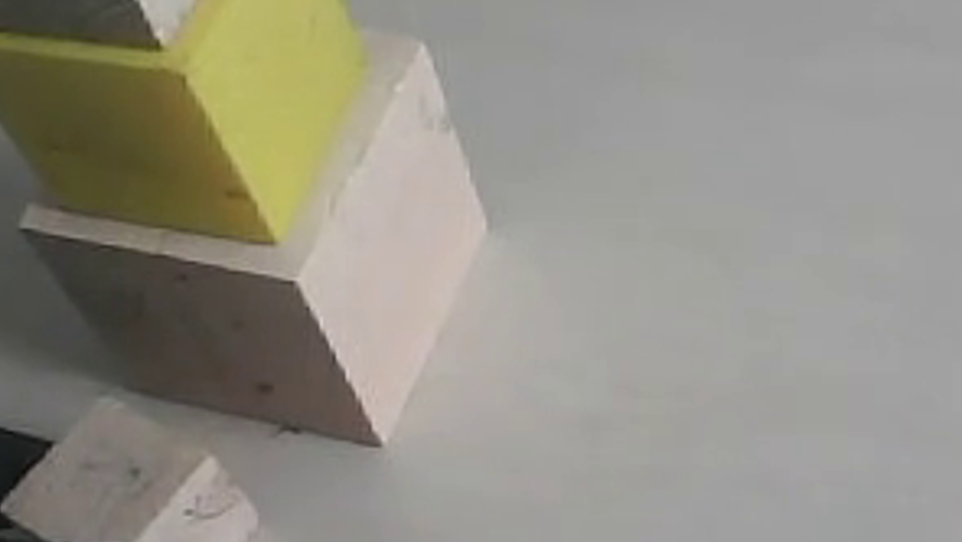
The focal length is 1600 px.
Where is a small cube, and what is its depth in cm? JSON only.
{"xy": [122, 481], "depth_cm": 40.7}
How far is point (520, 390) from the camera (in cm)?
45.7
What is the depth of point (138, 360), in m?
0.451
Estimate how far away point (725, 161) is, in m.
0.494
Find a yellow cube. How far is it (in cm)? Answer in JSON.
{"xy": [203, 135], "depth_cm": 35.7}
